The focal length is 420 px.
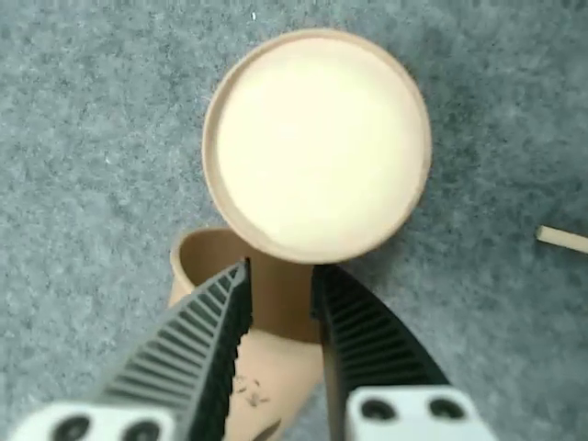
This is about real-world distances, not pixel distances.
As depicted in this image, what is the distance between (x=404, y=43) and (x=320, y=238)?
0.344ft

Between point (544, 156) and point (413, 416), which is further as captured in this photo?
point (544, 156)

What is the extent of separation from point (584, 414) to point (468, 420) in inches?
6.53

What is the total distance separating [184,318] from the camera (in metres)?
0.104

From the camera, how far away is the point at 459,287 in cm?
19.2

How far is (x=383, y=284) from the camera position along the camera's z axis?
0.198m

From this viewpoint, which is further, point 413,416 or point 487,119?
point 487,119

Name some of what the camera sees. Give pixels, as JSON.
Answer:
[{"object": "paper cup", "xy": [277, 317]}]

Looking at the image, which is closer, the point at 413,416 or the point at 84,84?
the point at 413,416

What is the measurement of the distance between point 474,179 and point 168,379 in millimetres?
153

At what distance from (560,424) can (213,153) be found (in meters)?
0.200

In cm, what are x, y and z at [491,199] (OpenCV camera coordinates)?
(9.0, -0.7, 18.3)

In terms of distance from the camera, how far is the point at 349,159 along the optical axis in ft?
0.390

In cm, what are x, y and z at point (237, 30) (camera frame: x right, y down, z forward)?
(-2.2, -8.6, 19.5)

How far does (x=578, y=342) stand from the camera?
18.4 centimetres

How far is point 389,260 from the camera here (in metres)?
0.195

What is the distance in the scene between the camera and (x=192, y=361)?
0.294ft

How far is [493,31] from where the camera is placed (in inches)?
6.78
